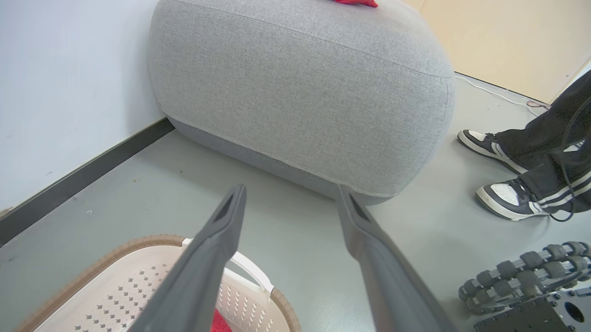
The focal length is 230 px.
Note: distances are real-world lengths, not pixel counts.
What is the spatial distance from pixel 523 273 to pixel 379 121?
0.924 ft

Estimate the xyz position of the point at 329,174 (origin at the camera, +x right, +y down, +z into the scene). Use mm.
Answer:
(62, 28, 411)

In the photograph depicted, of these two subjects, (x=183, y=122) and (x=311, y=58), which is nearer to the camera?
(x=311, y=58)

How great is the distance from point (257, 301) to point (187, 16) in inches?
16.55

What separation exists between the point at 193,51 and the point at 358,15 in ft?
0.896

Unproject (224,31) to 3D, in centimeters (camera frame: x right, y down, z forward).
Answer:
(-10.8, -19.8, 34.1)

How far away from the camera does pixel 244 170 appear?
0.554m

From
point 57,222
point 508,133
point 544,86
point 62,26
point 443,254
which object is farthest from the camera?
point 544,86

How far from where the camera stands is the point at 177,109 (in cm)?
45.8

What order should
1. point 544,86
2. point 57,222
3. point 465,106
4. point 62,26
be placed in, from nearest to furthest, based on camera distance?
1. point 62,26
2. point 57,222
3. point 465,106
4. point 544,86

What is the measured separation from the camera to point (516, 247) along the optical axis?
1.737 feet

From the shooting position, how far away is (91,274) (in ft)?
0.674

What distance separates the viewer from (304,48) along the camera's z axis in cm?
31.7

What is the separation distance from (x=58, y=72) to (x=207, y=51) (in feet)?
0.762

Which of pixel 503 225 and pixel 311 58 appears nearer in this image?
pixel 311 58

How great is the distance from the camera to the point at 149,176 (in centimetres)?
49.3

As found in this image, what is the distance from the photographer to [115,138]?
470 millimetres

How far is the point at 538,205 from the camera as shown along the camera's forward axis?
56.8cm

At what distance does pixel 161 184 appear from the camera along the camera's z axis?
18.98 inches

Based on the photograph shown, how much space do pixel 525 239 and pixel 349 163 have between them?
57.1 centimetres

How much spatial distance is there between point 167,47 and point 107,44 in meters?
0.110

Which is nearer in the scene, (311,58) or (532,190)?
(311,58)

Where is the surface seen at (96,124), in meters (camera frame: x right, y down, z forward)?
(-0.385, -0.068, 0.421)
